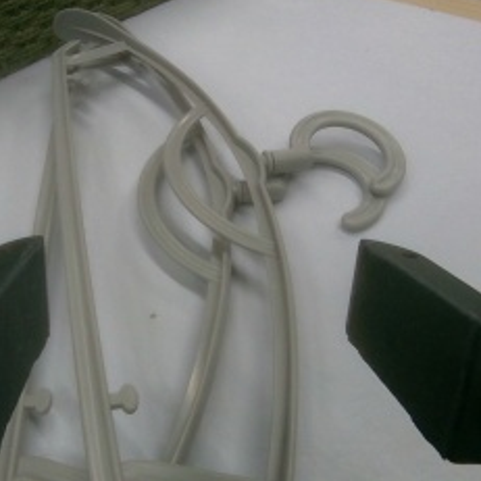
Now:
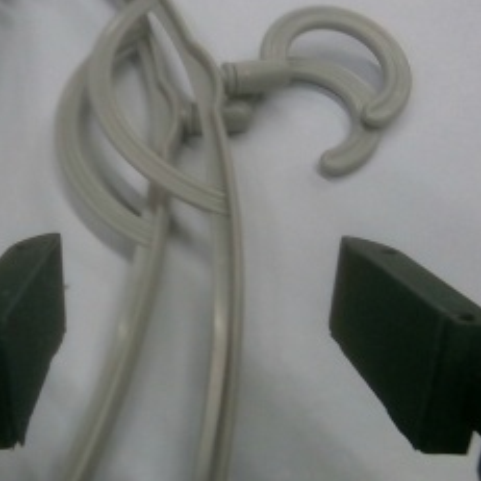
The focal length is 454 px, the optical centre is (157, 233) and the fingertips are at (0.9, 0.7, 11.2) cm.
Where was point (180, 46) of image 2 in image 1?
[228, 140]
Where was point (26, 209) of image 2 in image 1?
[117, 264]
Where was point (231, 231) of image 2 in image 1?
[281, 267]
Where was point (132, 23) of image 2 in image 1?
[191, 124]
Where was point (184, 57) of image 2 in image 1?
[232, 147]
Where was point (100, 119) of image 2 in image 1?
[173, 186]
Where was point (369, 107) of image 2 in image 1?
[375, 180]
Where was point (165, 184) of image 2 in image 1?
[225, 233]
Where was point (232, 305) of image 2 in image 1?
[287, 323]
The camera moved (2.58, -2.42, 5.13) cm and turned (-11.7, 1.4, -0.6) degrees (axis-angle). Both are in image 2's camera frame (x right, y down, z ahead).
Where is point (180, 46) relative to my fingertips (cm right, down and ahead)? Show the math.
In image 1: (228, 140)
Lens distortion: small
Without the rotation = (228, 140) rotated by (11.7, -1.4, 0.6) degrees = (222, 39)
Shift in x = 222 − 180 = 42 px
Pixels from centre = 222 − 157 = 65 px
Depth = (focal length × move right − pixels from centre × move ahead) / shift = (454 × 2.58 − 65 × 5.13) / 42 = (1171.32 − 333.45) / 42 = 837.87 / 42 = 19.9 cm
Right of the camera = (x − centre x) × depth / focal length = (180 − 157) × 19.9 / 454 = 1.0 cm
Down from the camera = (y − centre y) × depth / focal length = (46 − 233) × 19.9 / 454 = -8.2 cm
From the fingertips = (right, down, depth) − fingertips = (1.0, -8.2, 19.9) − (0.9, 0.7, 11.2) = (0.1, -8.9, 8.7) cm
Between the fingers? no
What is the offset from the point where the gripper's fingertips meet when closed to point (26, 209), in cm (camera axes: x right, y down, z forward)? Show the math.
In image 1: (117, 264)
Lens distortion: small
Without the rotation = (117, 264) rotated by (11.7, -1.4, 0.6) degrees = (106, 170)
Shift in x = 106 − 26 = 80 px
Pixels from centre = 106 − 157 = -51 px
Depth = (focal length × move right − pixels from centre × move ahead) / shift = (454 × 2.58 − (-51) × 5.13) / 80 = (1171.32 − (-261.63)) / 80 = 1432.95 / 80 = 17.9 cm
Right of the camera = (x − centre x) × depth / focal length = (26 − 157) × 17.9 / 454 = -5.2 cm
Down from the camera = (y − centre y) × depth / focal length = (209 − 233) × 17.9 / 454 = -0.9 cm
From the fingertips = (right, down, depth) − fingertips = (-5.2, -0.9, 17.9) − (0.9, 0.7, 11.2) = (-6.1, -1.6, 6.7) cm
Between the fingers? no
